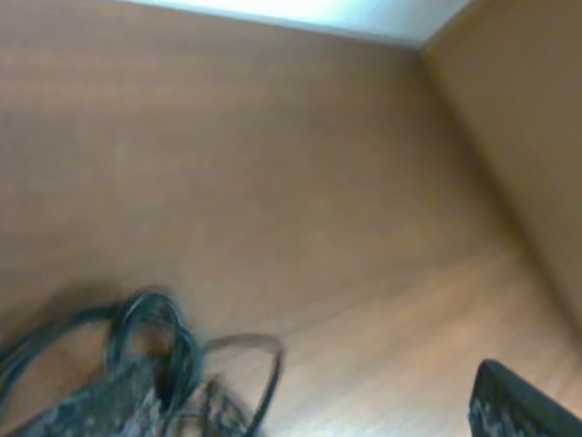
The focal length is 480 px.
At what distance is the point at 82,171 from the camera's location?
1.377 feet

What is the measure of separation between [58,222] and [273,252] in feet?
0.655

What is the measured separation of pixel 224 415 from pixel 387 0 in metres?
0.667

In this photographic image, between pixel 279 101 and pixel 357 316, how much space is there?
285 millimetres

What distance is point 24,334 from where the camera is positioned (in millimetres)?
341

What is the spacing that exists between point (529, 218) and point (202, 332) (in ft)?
2.317

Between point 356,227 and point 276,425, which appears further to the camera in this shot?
point 356,227

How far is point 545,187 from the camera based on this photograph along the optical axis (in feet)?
2.778

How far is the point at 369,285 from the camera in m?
0.557

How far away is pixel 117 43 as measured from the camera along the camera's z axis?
19.89 inches

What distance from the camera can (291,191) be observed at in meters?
0.553

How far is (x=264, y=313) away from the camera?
45.9 cm

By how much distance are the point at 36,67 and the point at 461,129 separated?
71.5 cm

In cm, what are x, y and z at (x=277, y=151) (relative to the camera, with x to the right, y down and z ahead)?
(-1.5, -7.9, 57.0)

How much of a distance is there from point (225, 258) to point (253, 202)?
8.0 centimetres

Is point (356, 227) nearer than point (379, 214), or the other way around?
point (356, 227)

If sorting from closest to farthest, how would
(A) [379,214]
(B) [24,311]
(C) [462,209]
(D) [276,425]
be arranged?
(B) [24,311] → (D) [276,425] → (A) [379,214] → (C) [462,209]

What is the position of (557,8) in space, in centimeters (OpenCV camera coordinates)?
(45.7, -36.1, 78.6)

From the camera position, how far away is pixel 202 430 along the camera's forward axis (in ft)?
1.239

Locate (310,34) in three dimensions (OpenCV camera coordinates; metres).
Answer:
(0.030, -0.280, 0.728)

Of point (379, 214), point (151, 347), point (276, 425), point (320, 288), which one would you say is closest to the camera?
point (151, 347)

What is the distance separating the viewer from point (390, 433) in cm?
47.8

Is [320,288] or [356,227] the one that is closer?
[320,288]
